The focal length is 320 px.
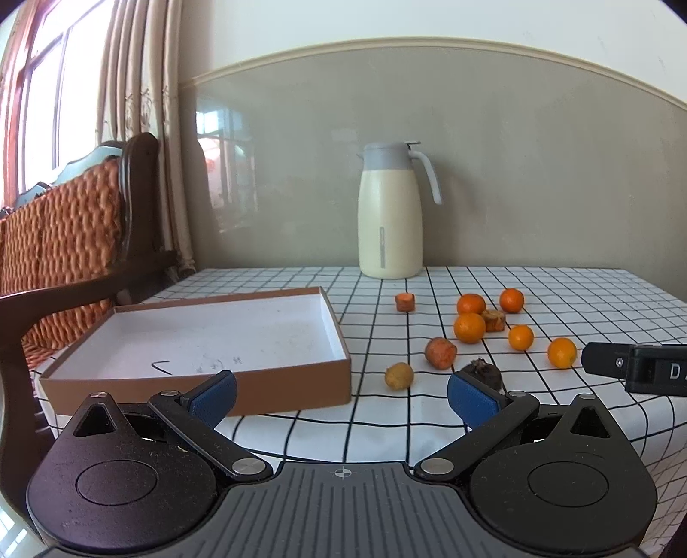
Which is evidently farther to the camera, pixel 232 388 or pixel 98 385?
pixel 98 385

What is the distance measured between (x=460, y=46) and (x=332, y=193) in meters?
0.51

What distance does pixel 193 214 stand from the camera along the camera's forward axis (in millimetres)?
810

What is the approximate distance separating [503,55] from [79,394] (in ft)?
3.27

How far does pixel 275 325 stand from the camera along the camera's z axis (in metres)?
0.43

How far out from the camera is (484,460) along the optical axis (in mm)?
60

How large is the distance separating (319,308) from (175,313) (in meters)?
0.21

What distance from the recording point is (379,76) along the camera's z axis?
0.62 m

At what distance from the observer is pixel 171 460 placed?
0.186 ft

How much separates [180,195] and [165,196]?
45mm

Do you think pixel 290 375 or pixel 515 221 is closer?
pixel 290 375

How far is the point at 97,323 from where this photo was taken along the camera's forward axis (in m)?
0.35

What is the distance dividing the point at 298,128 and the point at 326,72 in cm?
16.3

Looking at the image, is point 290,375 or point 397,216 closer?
point 290,375

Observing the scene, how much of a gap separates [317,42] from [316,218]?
0.48 m

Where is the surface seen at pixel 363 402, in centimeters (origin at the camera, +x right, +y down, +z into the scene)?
(1.8, 9.4, 27.7)

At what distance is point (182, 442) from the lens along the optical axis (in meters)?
0.07

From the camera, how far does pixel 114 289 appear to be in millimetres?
553

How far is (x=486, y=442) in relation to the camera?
0.221ft

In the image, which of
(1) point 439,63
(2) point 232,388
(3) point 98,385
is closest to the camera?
(2) point 232,388

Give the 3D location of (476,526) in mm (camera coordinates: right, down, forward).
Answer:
(23, 40, 42)

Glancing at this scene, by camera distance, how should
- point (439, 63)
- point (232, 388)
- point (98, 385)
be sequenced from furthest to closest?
1. point (439, 63)
2. point (98, 385)
3. point (232, 388)

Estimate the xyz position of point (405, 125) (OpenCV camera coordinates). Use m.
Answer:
(0.143, -0.393, 0.653)
